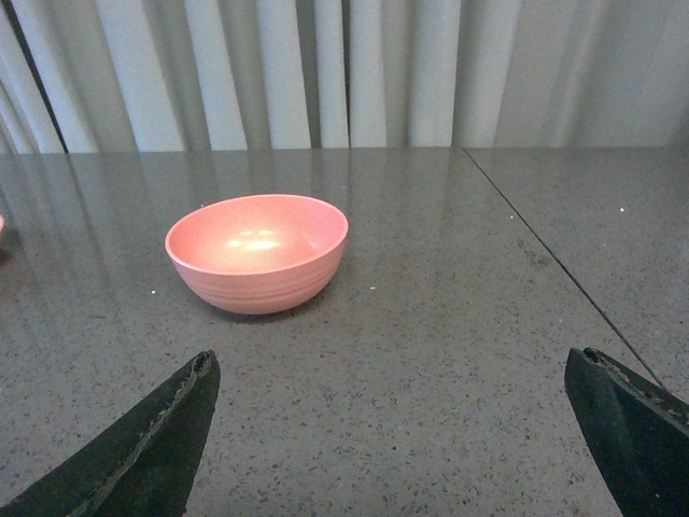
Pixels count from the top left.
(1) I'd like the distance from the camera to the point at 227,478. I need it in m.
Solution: 0.210 m
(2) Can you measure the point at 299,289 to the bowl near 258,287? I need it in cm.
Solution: 3.0 cm
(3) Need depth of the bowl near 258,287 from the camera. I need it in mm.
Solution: 277 mm
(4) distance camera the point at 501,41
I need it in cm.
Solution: 64.5 cm
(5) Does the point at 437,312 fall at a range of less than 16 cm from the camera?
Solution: No
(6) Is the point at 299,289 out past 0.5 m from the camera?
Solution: No
